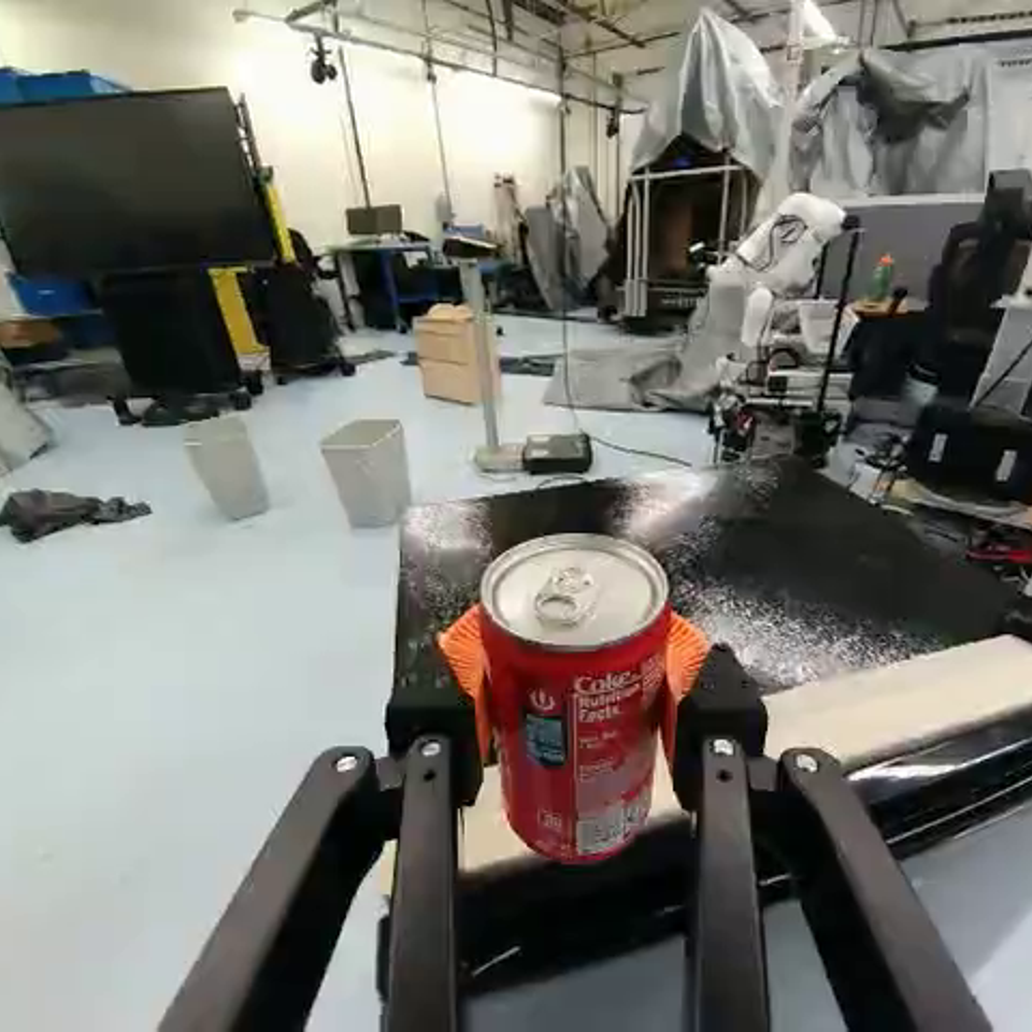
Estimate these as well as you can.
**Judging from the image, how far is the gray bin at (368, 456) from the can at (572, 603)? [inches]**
roughly 79.6 inches

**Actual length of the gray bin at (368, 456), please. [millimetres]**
roughly 432 millimetres

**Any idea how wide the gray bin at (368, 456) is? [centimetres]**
roughly 28.4 centimetres

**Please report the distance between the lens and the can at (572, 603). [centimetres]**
roughly 14.5 centimetres

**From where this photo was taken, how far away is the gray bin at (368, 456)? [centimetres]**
roughly 196.6 centimetres

